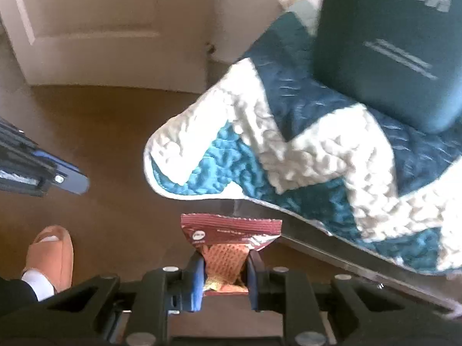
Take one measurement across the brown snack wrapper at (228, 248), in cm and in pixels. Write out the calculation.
Physical size ≈ 3.5 cm
Edge pixels: (225, 292), (231, 217)
Size in the image = √((231 - 225)² + (292 - 217)²) = 75 px
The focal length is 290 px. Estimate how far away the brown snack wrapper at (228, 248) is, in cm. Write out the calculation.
Depth = focal length × physical size / size in the image = 290 × 3.5 / 75 = 13.5 cm
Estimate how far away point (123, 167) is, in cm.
69.6
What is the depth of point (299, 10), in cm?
42.0
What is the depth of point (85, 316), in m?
0.062
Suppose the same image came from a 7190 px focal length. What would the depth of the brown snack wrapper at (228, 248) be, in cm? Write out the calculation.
Depth = focal length × physical size / size in the image = 7190 × 3.5 / 75 = 335.5 cm
